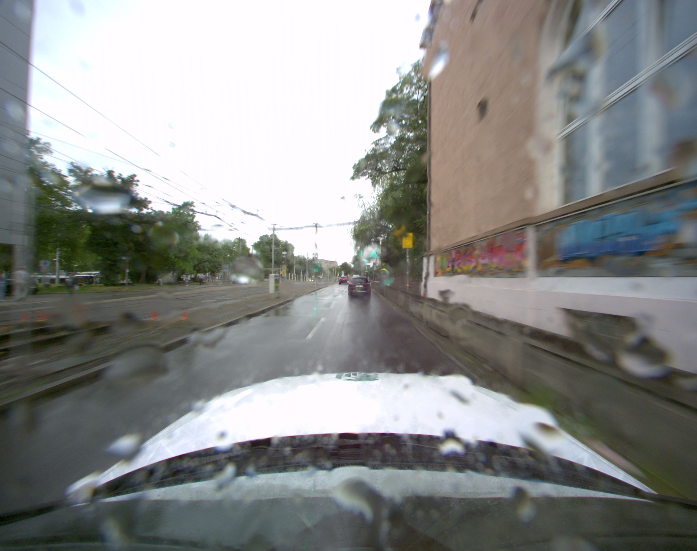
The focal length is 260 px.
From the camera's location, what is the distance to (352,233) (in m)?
34.5

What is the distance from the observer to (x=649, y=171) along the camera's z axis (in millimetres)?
4100

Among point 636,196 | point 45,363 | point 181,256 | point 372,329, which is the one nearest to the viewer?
point 636,196

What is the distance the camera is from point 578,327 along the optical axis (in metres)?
5.13

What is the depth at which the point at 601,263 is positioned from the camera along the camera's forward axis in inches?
174

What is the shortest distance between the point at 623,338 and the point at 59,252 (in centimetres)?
4858

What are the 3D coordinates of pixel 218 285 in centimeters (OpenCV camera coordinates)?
(-2560, 216, 4941)

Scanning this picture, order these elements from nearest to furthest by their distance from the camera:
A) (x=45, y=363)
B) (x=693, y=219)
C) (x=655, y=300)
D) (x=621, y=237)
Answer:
(x=693, y=219), (x=655, y=300), (x=621, y=237), (x=45, y=363)

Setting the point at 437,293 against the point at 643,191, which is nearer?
the point at 643,191

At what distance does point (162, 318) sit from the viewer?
339 inches

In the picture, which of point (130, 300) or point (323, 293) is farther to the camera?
point (323, 293)

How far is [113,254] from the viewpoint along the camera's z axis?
29.4 meters

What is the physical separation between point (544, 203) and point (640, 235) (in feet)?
8.12

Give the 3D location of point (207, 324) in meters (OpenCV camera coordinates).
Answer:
(-4.52, 1.55, 8.09)

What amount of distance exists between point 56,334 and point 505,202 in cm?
1319

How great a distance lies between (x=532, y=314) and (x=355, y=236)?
88.0 ft

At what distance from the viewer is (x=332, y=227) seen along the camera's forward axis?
2679 centimetres

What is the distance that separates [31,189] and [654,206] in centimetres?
978

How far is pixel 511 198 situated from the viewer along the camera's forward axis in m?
6.98

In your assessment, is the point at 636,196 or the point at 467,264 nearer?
the point at 636,196

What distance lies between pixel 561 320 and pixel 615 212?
2257 millimetres

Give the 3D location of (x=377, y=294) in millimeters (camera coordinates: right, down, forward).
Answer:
(1936, 1602, 20964)

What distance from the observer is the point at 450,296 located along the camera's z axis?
11016 millimetres
